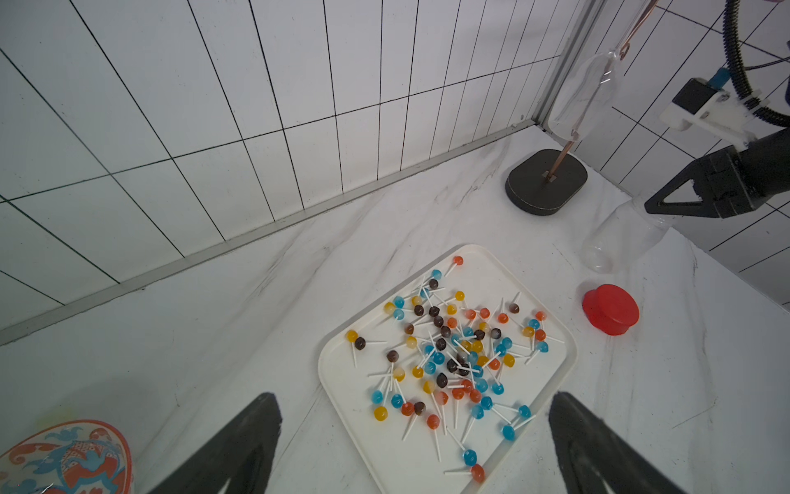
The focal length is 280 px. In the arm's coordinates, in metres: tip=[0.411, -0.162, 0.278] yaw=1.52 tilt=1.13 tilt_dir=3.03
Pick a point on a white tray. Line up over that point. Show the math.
White tray: pixel (404, 467)
Spot straight below the gripper: (379, 454)
Error right in the picture ≈ 0.028 m
Error up in the picture ≈ -0.010 m
Picture right, in the arm's axes = (cos(yaw), sin(yaw)) = (cos(1.52), sin(1.52)) = (0.051, 0.999)
Picture up, in the arm's axes = (-sin(yaw), cos(yaw)) = (-0.999, 0.051)
Move = error right × picture right + error up × picture up = 0.028 × (0.051, 0.999) + (-0.010) × (-0.999, 0.051) = (0.011, 0.027) m
Target = tip + move = (0.411, -0.162) + (0.011, 0.027) = (0.422, -0.135) m
Length of the move = √(0.011² + 0.027²) = 0.029 m
Lined up before moving (within 0.02 m)? 0.029 ≥ 0.02, so no
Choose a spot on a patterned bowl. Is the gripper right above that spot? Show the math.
Patterned bowl: pixel (91, 457)
Spot straight below the gripper: (379, 454)
Error right in the picture ≈ -0.254 m
Error up in the picture ≈ -0.002 m
Picture right, in the arm's axes = (cos(yaw), sin(yaw)) = (cos(1.52), sin(1.52)) = (0.051, 0.999)
Picture up, in the arm's axes = (-sin(yaw), cos(yaw)) = (-0.999, 0.051)
Move = error right × picture right + error up × picture up = -0.254 × (0.051, 0.999) + (-0.002) × (-0.999, 0.051) = (-0.011, -0.254) m
Target = tip + move = (0.411, -0.162) + (-0.011, -0.254) = (0.400, -0.416) m
Length of the move = √((-0.011)² + (-0.254)²) = 0.254 m
Lined up (within 0.02 m)? 0.254 ≥ 0.02, so no
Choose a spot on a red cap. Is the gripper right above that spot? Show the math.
Red cap: pixel (610, 307)
Spot straight below the gripper: (379, 454)
Error right in the picture ≈ 0.324 m
Error up in the picture ≈ 0.164 m
Picture right, in the arm's axes = (cos(yaw), sin(yaw)) = (cos(1.52), sin(1.52)) = (0.051, 0.999)
Picture up, in the arm's axes = (-sin(yaw), cos(yaw)) = (-0.999, 0.051)
Move = error right × picture right + error up × picture up = 0.324 × (0.051, 0.999) + 0.164 × (-0.999, 0.051) = (-0.147, 0.332) m
Target = tip + move = (0.411, -0.162) + (-0.147, 0.332) = (0.264, 0.170) m
Length of the move = √((-0.147)² + 0.332²) = 0.363 m
Lined up (within 0.02 m)? 0.363 ≥ 0.02, so no
